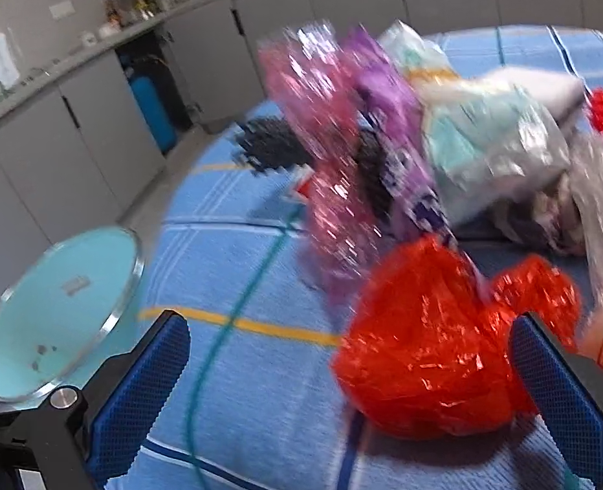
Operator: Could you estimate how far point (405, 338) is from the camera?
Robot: 11.1 cm
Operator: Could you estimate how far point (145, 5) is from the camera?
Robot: 213.3 cm
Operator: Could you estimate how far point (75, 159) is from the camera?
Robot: 137.9 cm
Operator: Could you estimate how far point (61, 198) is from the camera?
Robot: 132.0 cm
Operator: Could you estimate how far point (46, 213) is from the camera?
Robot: 125.3 cm
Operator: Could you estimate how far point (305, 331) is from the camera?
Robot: 18.3 cm
